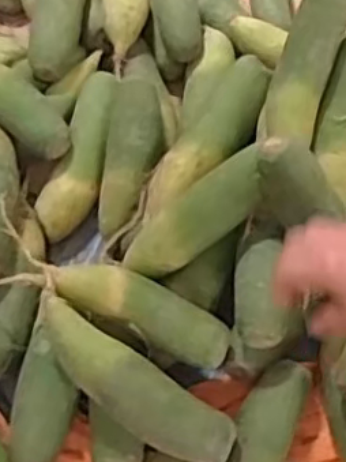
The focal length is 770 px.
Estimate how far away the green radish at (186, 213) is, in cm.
71.9
